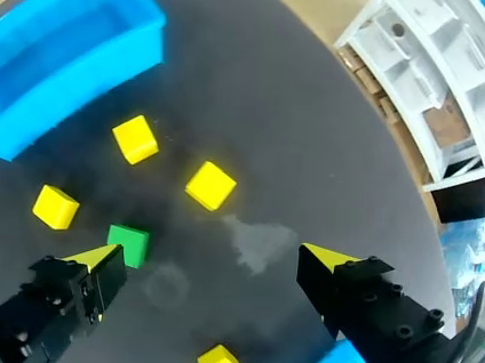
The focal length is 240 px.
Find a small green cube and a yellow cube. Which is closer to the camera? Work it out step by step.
Small green cube: at (135, 240), depth ≈ 18.1 cm
Yellow cube: at (211, 185), depth ≈ 20.2 cm
Compare the depths: 18.1 < 20.2
Answer: small green cube
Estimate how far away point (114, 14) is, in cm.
26.2
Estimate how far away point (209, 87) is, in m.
0.26
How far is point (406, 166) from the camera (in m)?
0.27
